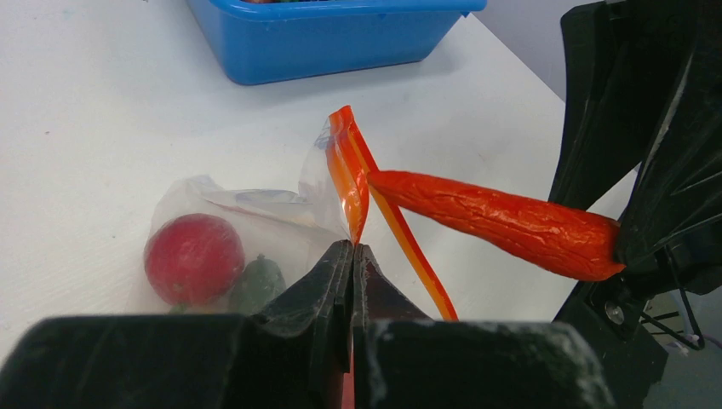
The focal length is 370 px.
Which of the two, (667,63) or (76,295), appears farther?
(76,295)

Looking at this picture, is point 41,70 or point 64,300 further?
point 41,70

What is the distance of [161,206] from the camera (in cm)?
34.4

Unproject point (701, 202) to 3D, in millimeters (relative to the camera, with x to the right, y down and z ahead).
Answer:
(157, -3, 171)

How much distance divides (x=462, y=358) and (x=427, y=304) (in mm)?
376

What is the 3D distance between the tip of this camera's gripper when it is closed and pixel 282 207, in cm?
25.0

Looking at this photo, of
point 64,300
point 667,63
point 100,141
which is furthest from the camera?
point 100,141

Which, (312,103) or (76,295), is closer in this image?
(76,295)

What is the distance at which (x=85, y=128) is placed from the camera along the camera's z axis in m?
0.359

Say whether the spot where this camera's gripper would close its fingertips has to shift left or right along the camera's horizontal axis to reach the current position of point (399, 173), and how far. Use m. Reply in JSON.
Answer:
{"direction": "right", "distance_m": 0.023}

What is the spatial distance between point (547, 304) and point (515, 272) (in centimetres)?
5.4

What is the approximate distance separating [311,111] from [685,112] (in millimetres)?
386

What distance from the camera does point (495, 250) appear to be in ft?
1.515

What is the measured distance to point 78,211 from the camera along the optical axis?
321 mm

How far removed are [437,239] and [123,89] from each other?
0.386 m

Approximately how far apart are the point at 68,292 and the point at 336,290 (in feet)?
0.992

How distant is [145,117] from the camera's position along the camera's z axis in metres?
0.387

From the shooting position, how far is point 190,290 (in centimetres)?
25.6

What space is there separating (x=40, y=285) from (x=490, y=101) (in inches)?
24.39

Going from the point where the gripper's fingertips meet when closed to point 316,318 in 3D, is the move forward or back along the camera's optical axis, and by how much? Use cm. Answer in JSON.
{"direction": "back", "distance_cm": 7.3}

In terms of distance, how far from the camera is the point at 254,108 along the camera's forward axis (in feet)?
1.451

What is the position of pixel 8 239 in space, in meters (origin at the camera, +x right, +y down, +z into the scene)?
(-0.287, 0.025, 0.294)

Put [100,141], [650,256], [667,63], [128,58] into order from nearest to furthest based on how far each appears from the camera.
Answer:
[667,63] → [100,141] → [128,58] → [650,256]

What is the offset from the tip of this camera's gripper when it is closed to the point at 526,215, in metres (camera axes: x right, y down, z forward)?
(0.085, -0.013, 0.034)

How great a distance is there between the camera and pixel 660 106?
19.6cm

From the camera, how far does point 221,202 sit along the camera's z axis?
14.35 inches

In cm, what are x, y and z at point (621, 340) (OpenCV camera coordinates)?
(32.0, 16.5, 45.9)
